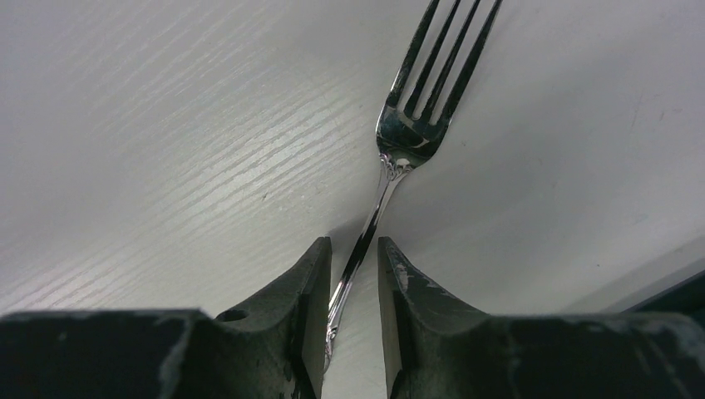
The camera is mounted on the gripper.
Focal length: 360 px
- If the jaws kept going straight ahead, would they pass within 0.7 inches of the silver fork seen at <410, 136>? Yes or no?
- no
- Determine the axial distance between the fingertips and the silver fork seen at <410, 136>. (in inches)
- About 1.1 inches, forward only.
